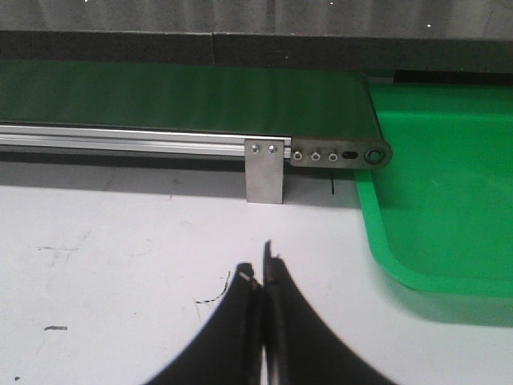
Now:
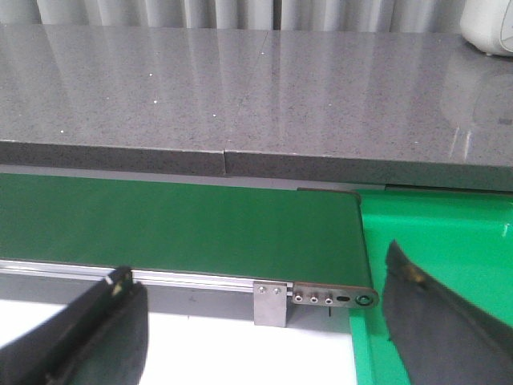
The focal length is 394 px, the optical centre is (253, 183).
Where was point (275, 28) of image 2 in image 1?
out of view
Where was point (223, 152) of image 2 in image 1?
[211, 35]
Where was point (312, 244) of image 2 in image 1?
[313, 108]
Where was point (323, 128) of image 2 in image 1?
[324, 18]
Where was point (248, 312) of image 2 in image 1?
[240, 192]
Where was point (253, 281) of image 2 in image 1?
[245, 139]
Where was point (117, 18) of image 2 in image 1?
out of view
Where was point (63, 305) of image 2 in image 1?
[27, 187]
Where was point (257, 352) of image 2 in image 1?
[250, 225]
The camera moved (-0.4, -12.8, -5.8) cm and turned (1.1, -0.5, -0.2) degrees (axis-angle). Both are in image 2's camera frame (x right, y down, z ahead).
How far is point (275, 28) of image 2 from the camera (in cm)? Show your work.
Match in image 1: out of view, so can't triangulate
Depth by eye ≈ 108.7 cm
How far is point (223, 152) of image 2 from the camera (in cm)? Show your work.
Match in image 1: (211, 35)
Lens distortion: small
With the camera's turn undone = (211, 35) rotated by (-1.1, 0.5, 0.2) degrees = (215, 44)
Disparity in y = 44 - 152 = -108 px
Pixels from centre = 44 - 183 = -139 px
Depth = (focal length · move down - pixels from centre · move ahead) / disparity = (394 · (-12.8) - (-139) · (-5.8)) / (-108) = (-5043.2 - 806.2) / (-108) = -5849.4 / (-108) = 54.2 cm
